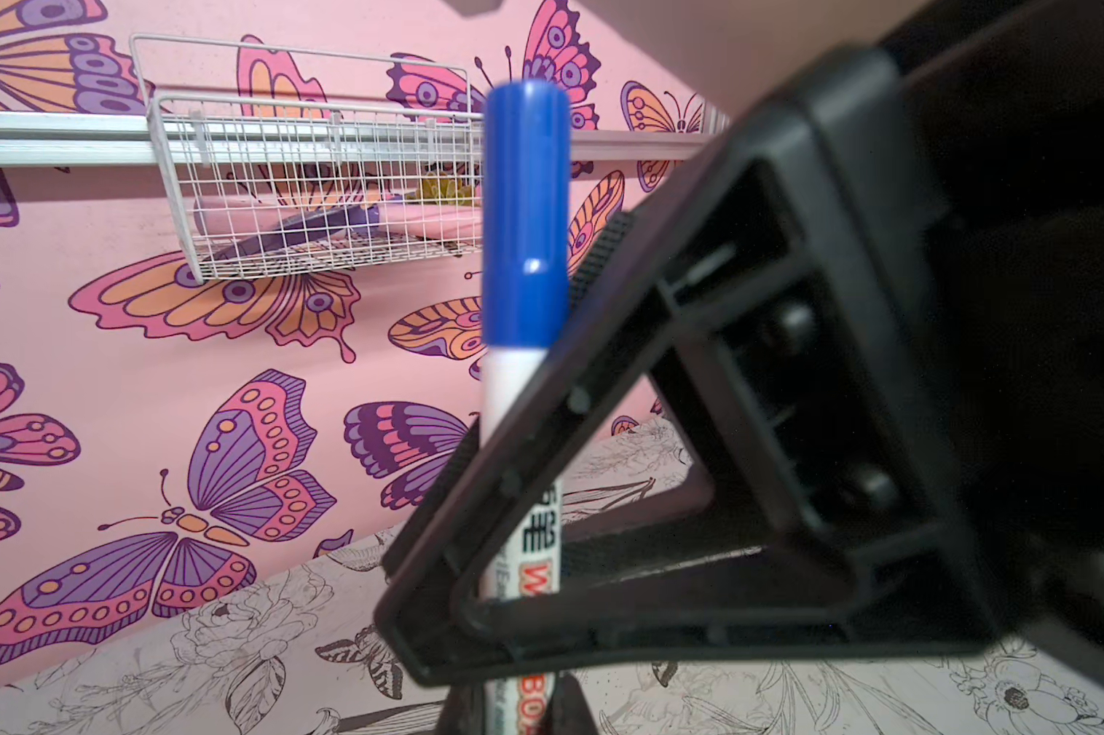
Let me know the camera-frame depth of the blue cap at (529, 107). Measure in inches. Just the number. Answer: 2.6
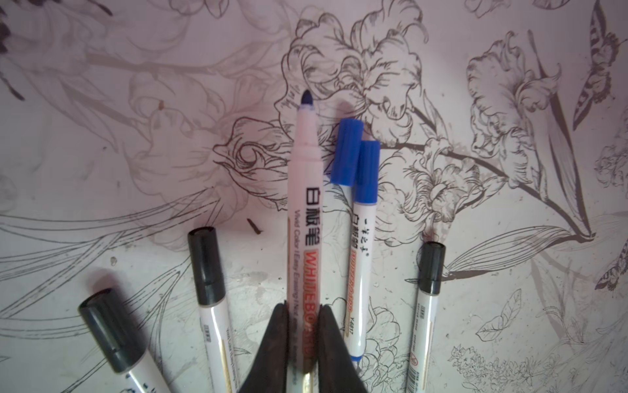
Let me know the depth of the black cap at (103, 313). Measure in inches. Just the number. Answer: 3.8
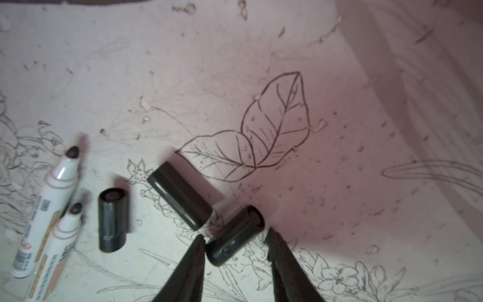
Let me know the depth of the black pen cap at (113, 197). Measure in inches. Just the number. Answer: 3.6
